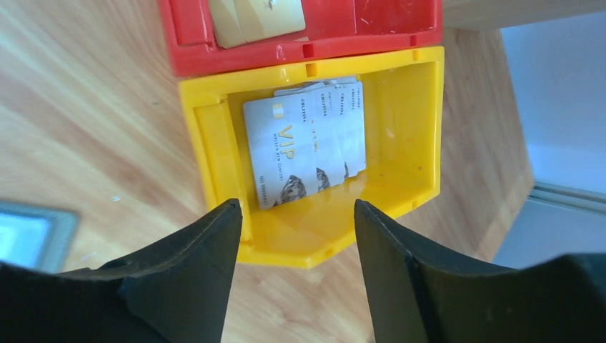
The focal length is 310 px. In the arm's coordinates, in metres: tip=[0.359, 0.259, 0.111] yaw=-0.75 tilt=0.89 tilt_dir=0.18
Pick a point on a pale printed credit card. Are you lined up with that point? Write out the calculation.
Pale printed credit card: at (276, 116)
Spot straight below the gripper: (241, 185)
Offset right in the image ~ 0.045 m
Offset up in the image ~ 0.041 m
Image right, in the arm's axes = (cos(yaw), sin(yaw)) = (cos(-0.75), sin(-0.75)) = (0.732, -0.682)
Image up, in the arm's axes = (-sin(yaw), cos(yaw)) = (0.682, 0.732)
Move = offset right * image right + offset up * image up = 0.045 * (0.732, -0.682) + 0.041 * (0.682, 0.732) = (0.061, -0.001) m
Goal = tip + move = (0.359, 0.259) + (0.061, -0.001) = (0.420, 0.258) m
Length of the move = sqrt(0.061**2 + (-0.001)**2) = 0.061 m
Lined up (within 0.02 m)? 0.061 >= 0.02, so no
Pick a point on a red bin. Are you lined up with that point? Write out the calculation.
Red bin: at (352, 26)
Spot straight below the gripper: (241, 185)
Offset right in the image ~ 0.127 m
Offset up in the image ~ 0.116 m
Image right, in the arm's axes = (cos(yaw), sin(yaw)) = (cos(-0.75), sin(-0.75)) = (0.732, -0.682)
Image up, in the arm's axes = (-sin(yaw), cos(yaw)) = (0.682, 0.732)
Move = offset right * image right + offset up * image up = 0.127 * (0.732, -0.682) + 0.116 * (0.682, 0.732) = (0.172, -0.002) m
Goal = tip + move = (0.359, 0.259) + (0.172, -0.002) = (0.531, 0.257) m
Length of the move = sqrt(0.172**2 + (-0.002)**2) = 0.172 m
Lined up (within 0.02 m)? 0.172 >= 0.02, so no
